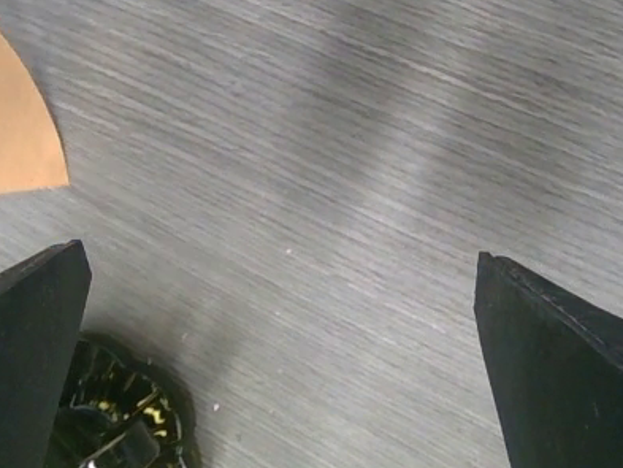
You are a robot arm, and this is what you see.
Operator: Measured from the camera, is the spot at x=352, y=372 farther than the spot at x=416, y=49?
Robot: yes
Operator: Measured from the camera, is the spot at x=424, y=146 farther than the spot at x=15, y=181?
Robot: no
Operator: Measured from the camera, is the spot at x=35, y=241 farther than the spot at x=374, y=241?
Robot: yes
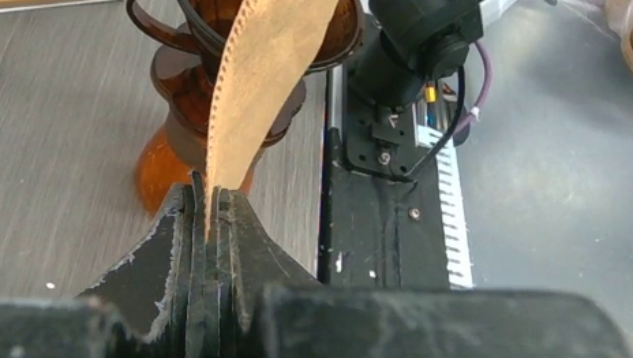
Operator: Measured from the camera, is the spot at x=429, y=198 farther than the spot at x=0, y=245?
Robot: yes
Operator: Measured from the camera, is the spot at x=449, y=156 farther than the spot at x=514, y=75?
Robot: no
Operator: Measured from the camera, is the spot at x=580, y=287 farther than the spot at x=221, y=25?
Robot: yes
